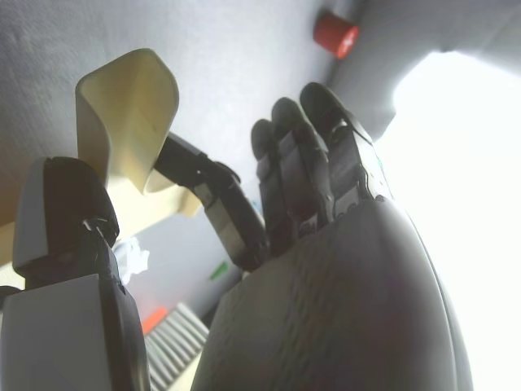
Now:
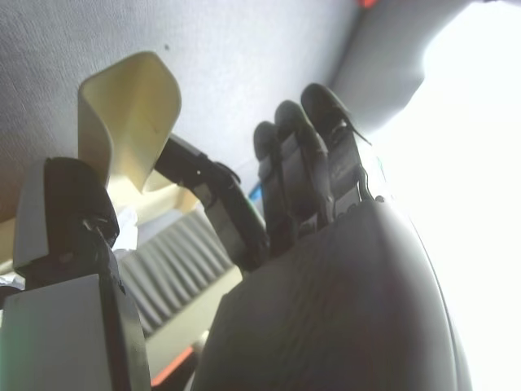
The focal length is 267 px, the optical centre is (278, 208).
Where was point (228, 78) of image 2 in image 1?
[219, 122]
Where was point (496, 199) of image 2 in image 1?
[469, 220]
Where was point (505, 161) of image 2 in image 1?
[472, 186]
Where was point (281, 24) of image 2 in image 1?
[265, 76]
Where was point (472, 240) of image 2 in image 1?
[451, 257]
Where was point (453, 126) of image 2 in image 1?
[424, 155]
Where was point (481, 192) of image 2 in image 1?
[455, 213]
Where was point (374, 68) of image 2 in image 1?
[352, 103]
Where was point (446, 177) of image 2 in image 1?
[422, 200]
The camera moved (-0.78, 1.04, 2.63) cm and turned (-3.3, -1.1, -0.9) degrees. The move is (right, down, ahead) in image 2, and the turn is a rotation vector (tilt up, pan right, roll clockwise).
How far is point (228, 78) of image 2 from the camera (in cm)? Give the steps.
Match in image 1: (219, 122)
Lens distortion: small
Corrected for the turn = (219, 122) rotated by (3.3, 1.1, 0.9) degrees = (225, 104)
Parallax in y = 104 - 78 = 26 px
Pixels from centre = 104 - 208 = -104 px
Depth = (focal length * move down - pixels from centre * move ahead) / parallax = (267 * 1.04 - (-104) * 2.63) / 26 = (277.68 - (-273.52)) / 26 = 551.2 / 26 = 21.2 cm
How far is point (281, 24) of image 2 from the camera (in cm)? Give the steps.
Match in image 1: (265, 76)
Lens distortion: small
Corrected for the turn = (265, 76) rotated by (3.3, 1.1, 0.9) degrees = (272, 56)
Parallax in y = 56 - 24 = 32 px
Pixels from centre = 56 - 208 = -152 px
Depth = (focal length * move down - pixels from centre * move ahead) / parallax = (267 * 1.04 - (-152) * 2.63) / 32 = (277.68 - (-399.76)) / 32 = 677.44 / 32 = 21.2 cm
